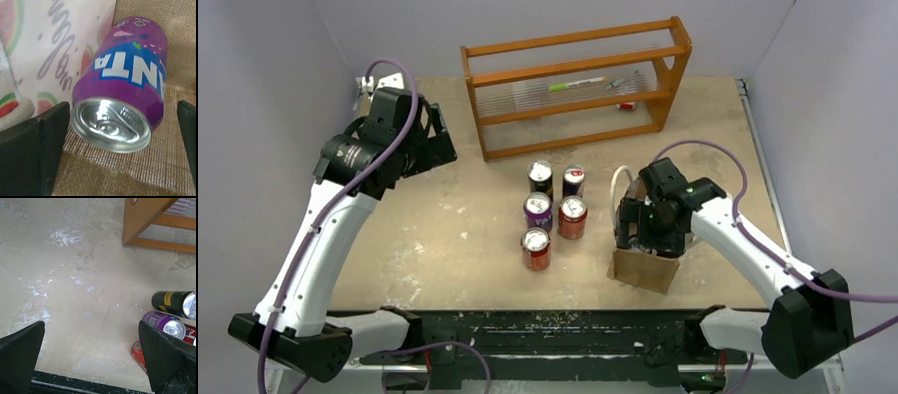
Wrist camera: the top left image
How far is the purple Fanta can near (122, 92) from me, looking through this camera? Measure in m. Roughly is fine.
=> 0.11
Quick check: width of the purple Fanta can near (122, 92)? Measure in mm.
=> 58
